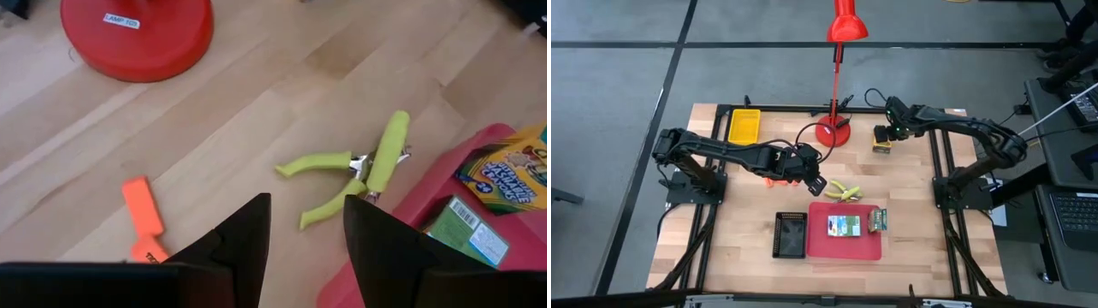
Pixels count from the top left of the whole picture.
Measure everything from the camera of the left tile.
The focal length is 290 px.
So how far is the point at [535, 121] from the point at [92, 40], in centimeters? Approx. 52.2 centimeters
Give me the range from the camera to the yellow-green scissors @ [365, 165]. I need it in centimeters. Approx. 28.9 centimeters
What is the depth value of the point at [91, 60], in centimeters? Approx. 28.4 centimeters
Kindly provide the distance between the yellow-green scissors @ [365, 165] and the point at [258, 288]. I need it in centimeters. Approx. 22.7 centimeters
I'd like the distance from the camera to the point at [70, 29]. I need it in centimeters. Approx. 28.4 centimeters
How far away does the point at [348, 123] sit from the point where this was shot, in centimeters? Approx. 32.7 centimeters
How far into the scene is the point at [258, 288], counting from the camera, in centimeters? Approx. 8.4 centimeters
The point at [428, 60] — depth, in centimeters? Approx. 36.9 centimeters
